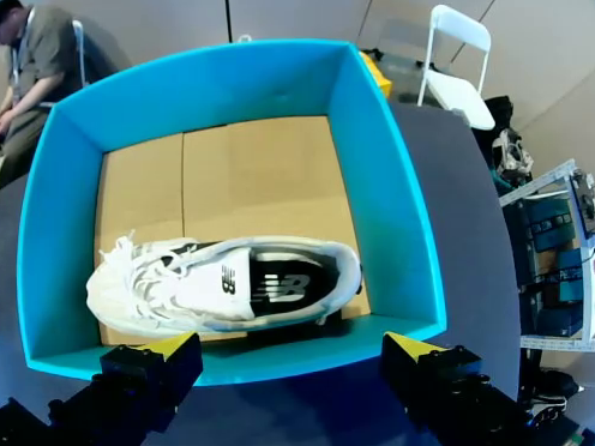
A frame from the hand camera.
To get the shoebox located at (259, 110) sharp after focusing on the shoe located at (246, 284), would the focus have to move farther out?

yes

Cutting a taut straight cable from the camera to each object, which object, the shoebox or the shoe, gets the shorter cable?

the shoe

